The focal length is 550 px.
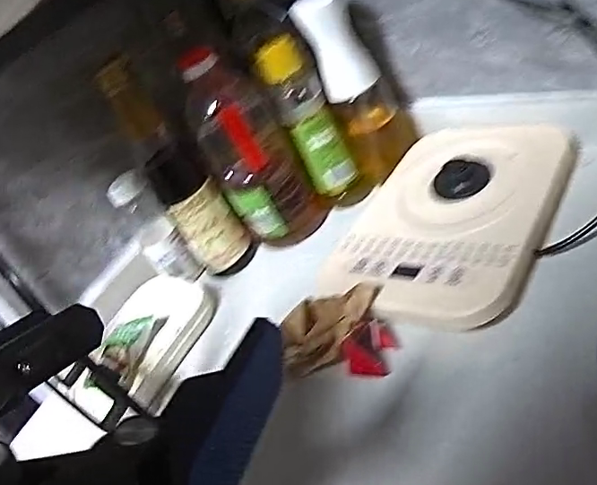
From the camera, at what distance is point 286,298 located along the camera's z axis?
1.692 ft

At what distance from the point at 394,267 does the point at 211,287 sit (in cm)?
24.0

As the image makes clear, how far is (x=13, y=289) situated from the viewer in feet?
1.737

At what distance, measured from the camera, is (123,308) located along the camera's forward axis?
1.992ft

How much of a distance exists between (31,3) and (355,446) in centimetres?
39.1

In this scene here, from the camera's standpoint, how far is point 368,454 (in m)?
0.344

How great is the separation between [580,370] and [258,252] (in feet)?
1.221

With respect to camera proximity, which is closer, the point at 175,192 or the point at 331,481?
the point at 331,481

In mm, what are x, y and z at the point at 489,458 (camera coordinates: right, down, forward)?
(107, 132, 297)

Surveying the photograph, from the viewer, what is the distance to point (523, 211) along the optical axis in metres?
0.396

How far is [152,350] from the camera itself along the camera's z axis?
0.531 metres

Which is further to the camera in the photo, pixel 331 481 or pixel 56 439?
pixel 56 439

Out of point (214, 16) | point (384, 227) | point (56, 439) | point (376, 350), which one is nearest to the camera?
point (376, 350)

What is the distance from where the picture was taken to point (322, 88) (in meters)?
0.531

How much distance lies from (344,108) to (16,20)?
32.5 centimetres

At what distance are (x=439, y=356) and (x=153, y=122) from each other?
1.108 ft

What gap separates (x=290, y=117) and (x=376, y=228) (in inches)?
5.65

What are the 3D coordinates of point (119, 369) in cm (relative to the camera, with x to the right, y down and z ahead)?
(-17.7, 12.4, 50.5)

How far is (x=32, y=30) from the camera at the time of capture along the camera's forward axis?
1.182ft

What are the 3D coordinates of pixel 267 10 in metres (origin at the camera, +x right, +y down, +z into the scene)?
(-0.040, -0.232, 0.527)

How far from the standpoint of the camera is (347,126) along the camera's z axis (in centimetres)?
54.8

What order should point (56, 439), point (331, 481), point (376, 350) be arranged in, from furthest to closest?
1. point (56, 439)
2. point (376, 350)
3. point (331, 481)
